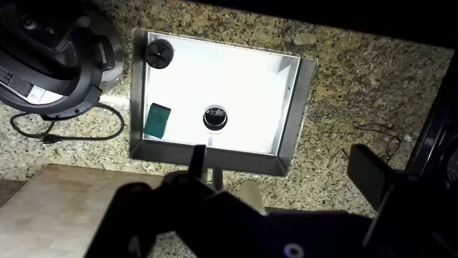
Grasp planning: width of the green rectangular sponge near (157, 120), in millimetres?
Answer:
70 mm
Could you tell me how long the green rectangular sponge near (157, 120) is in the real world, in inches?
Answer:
4.7 in
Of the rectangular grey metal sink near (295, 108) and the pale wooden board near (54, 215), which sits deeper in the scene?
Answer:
The rectangular grey metal sink
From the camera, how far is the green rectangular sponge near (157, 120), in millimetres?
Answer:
946 mm
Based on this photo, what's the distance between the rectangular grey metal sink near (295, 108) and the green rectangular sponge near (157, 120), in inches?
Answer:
19.2 in
